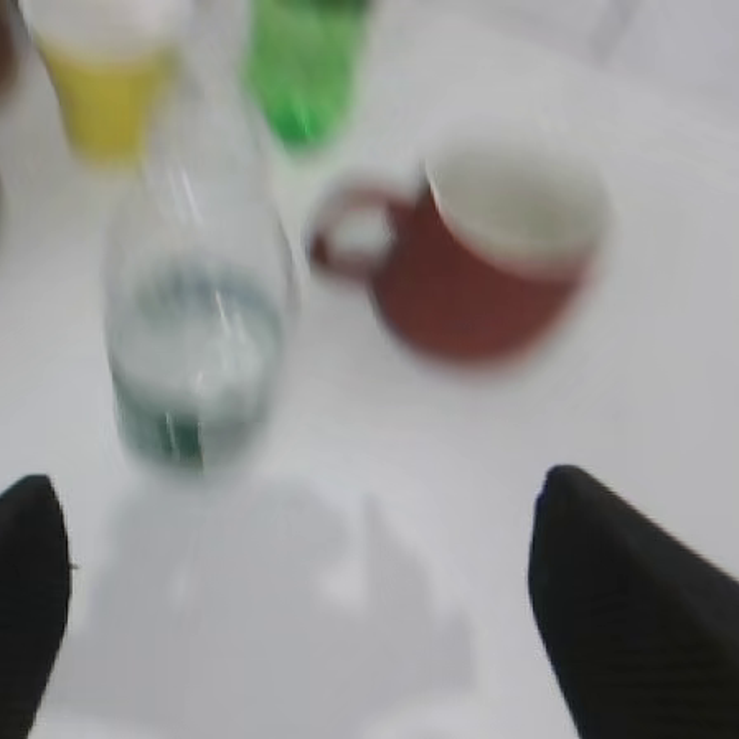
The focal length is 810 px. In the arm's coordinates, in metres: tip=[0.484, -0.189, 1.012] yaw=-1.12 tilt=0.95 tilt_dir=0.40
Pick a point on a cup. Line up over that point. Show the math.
Cup: pixel (487, 256)
Going straight down, the gripper lands at: (261, 694)
Offset right in the image ≈ 0.069 m
Offset up in the image ≈ 0.124 m
Image right, in the arm's axes = (cos(yaw), sin(yaw)) = (cos(-1.12), sin(-1.12)) = (0.436, -0.900)
Image up, in the arm's axes = (-sin(yaw), cos(yaw)) = (0.900, 0.436)
Move = offset right · image right + offset up · image up = 0.069 · (0.436, -0.900) + 0.124 · (0.900, 0.436) = (0.142, -0.008) m
New position = tip + move = (0.484, -0.189) + (0.142, -0.008) = (0.626, -0.197) m
Length of the move = √(0.142² + (-0.008)²) = 0.142 m
Already lined up (within 0.02 m)? 0.142 ≥ 0.02, so no
